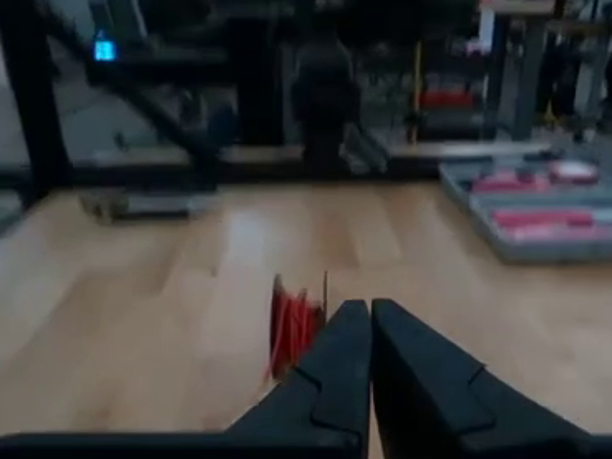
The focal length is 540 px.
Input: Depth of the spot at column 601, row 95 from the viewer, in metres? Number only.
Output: 3.90
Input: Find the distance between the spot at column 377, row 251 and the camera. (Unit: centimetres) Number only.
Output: 52
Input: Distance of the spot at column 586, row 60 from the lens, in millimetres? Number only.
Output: 3915
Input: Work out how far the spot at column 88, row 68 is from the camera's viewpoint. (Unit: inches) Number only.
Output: 26
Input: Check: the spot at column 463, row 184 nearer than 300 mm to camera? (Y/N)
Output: N
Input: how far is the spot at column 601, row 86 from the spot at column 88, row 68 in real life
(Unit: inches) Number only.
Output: 163
